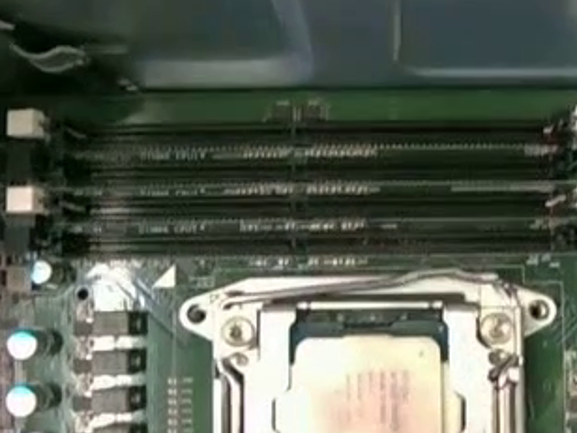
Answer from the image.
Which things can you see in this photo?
There is a green circuit board with memory slots, a processor in a metal socket frame, and some small round capacitors.
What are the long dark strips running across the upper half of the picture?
Memory slots
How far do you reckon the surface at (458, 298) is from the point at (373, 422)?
Around 0.040 metres
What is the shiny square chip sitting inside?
The chip is sitting inside a silver metal socket frame.
